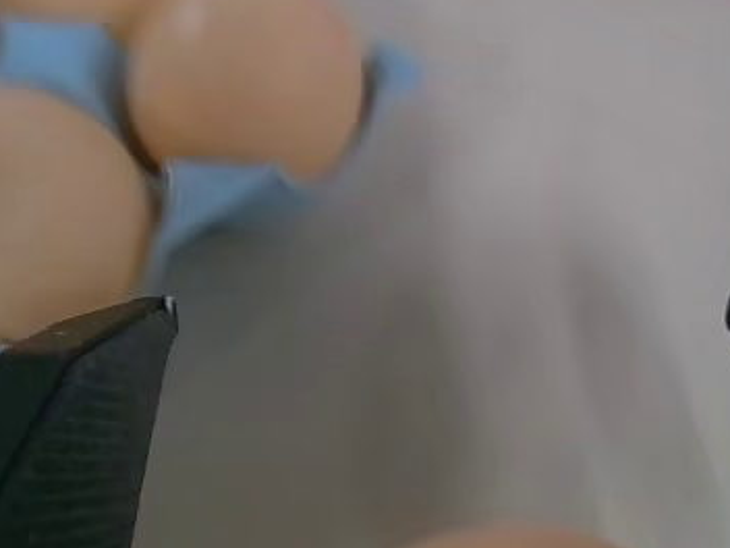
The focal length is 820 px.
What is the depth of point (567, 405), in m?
0.141
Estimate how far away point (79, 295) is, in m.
0.116
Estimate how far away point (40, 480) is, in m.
0.065
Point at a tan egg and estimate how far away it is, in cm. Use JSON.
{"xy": [245, 59], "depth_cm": 14.1}
